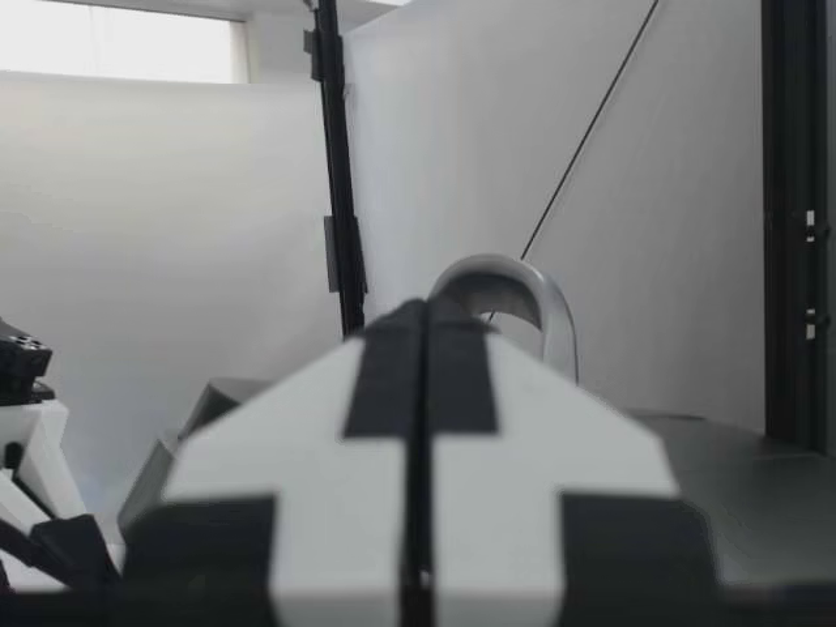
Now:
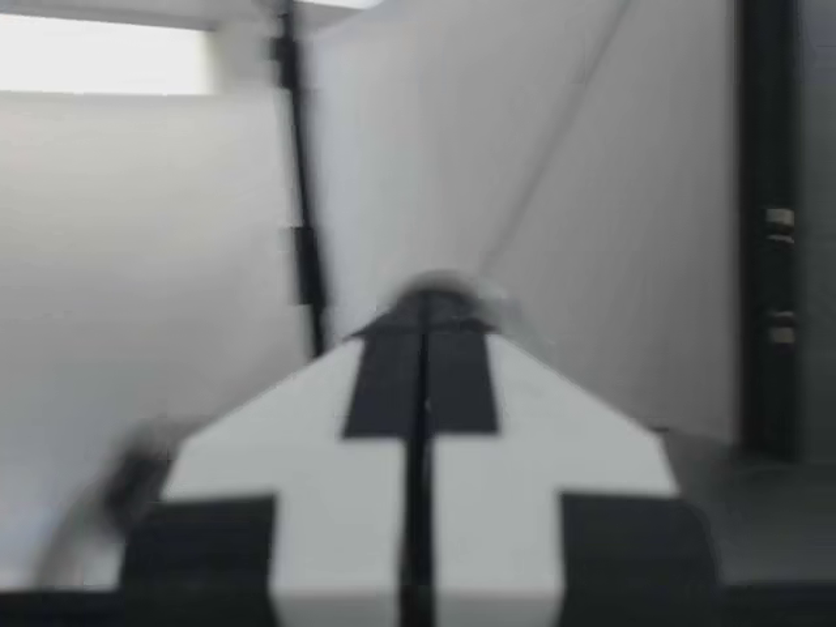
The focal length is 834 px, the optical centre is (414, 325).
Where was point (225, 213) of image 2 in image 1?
[262, 203]
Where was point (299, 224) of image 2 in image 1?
[332, 213]
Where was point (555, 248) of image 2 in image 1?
[589, 243]
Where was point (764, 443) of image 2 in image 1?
[792, 434]
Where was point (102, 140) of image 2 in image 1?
[144, 131]
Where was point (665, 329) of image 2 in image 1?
[696, 323]
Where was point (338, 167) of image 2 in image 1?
[375, 159]
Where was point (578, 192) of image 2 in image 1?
[612, 189]
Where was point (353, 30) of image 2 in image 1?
[390, 25]
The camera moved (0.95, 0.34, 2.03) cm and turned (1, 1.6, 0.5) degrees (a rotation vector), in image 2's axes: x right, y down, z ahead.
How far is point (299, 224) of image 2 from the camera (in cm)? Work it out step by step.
Match in image 1: (332, 213)
Lens distortion: small
Without the rotation = (332, 213) rotated by (-1, -1.6, -0.5) degrees = (308, 228)
Disparity in x = 308 - 299 = 9 px, too small to triangulate
Depth by eye ≈ 87.1 cm
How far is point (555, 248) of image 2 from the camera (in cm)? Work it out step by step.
Match in image 1: (589, 243)
Lens distortion: small
Without the rotation = (589, 243) rotated by (-1, -1.6, -0.5) degrees = (564, 257)
Disparity in x = 564 - 555 = 9 px, too small to triangulate
Depth by eye ≈ 53.5 cm
